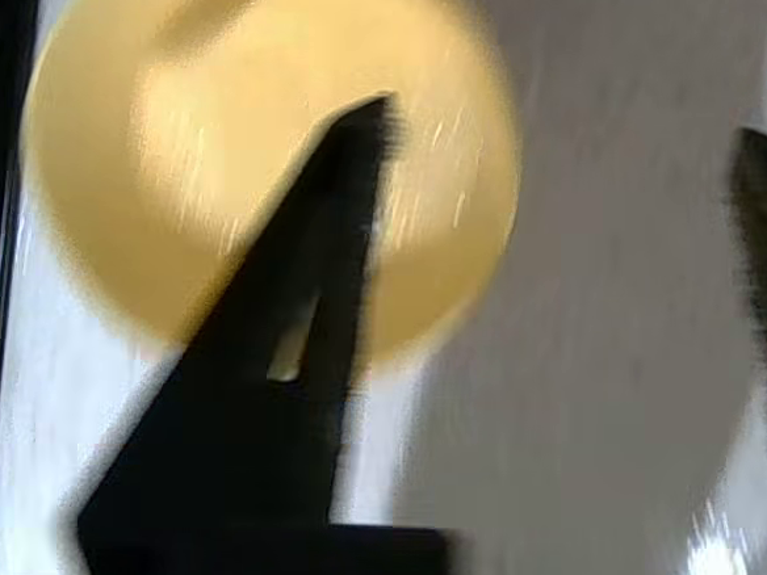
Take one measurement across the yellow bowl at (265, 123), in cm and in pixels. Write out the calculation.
True span ≈ 14.4 cm
Endpoints: (28, 94), (518, 155)
Span in the image = sqrt((518 - 28)^2 + (155 - 94)^2) = 494 px
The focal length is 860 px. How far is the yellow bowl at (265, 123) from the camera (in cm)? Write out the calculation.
Distance from the camera = focal length * true span / span in the image = 860 * 14.4 / 494 = 25.1 cm
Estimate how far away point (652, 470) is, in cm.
29.7
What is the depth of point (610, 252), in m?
0.280
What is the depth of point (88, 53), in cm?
24.7
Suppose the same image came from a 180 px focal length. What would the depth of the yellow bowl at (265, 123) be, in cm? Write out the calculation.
Distance from the camera = focal length * true span / span in the image = 180 * 14.4 / 494 = 5.2 cm
